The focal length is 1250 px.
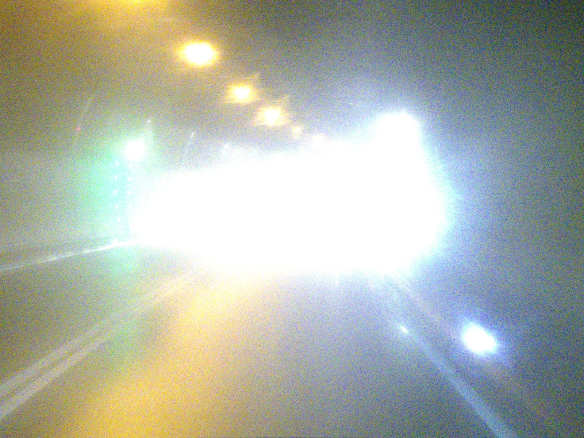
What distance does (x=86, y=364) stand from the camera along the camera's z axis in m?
11.2

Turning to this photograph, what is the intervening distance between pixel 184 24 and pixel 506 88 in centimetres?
890

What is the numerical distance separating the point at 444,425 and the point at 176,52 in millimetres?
23343

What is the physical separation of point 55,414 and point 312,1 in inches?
583

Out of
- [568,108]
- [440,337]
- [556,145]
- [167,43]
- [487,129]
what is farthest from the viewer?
[167,43]

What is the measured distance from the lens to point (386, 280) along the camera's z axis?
22.6m

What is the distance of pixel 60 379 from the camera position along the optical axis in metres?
10.3

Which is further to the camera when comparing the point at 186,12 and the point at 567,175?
the point at 186,12

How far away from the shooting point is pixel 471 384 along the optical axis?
10256 mm

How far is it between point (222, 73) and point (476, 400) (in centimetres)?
2598

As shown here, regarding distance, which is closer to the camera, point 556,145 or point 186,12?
point 556,145

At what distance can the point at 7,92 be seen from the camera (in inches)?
1134

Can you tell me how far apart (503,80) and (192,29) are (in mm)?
9399

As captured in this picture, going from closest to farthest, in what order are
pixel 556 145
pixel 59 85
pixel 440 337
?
pixel 440 337 → pixel 556 145 → pixel 59 85

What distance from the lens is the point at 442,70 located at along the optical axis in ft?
90.9

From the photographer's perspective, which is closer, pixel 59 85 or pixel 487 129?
pixel 487 129

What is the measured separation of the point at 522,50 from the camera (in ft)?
55.8

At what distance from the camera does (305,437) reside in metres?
7.90

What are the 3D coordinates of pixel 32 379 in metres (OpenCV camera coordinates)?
(-2.16, 1.33, 10.40)

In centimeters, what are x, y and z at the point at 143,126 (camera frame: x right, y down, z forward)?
(-535, -331, 4503)

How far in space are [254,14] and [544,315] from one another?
38.5 feet

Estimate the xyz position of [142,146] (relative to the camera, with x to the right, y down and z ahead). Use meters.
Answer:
(-5.44, -2.61, 45.55)

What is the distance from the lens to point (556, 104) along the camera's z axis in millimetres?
15526
